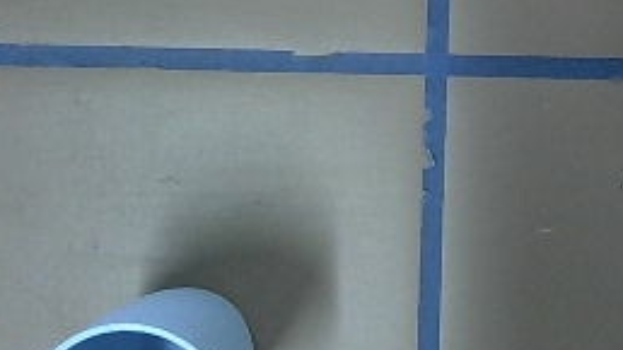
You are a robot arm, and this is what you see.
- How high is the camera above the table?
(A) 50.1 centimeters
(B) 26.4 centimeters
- (A)
